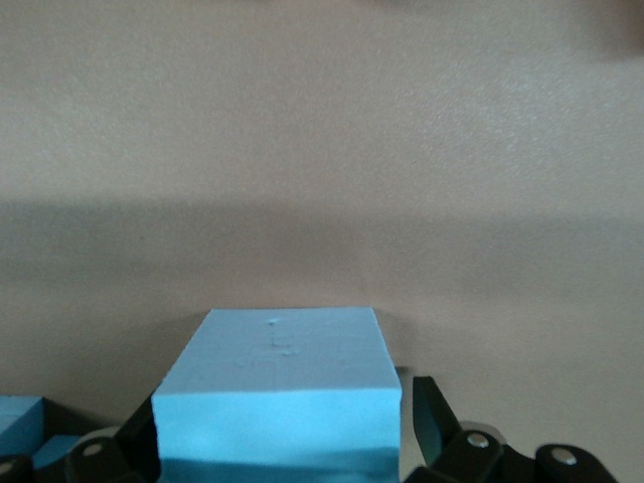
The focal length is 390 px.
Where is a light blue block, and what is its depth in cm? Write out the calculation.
Location: (285, 394)
Edge pixels: (153, 394), (400, 394)
Span in pixels = 400 - 153 = 247 px
True span ~ 5.8 cm
Depth = focal length * true span / span in pixels = 390 * 5.8 / 247 = 9.2 cm
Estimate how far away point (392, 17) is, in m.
0.131
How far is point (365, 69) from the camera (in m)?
0.134
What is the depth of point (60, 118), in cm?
13.4
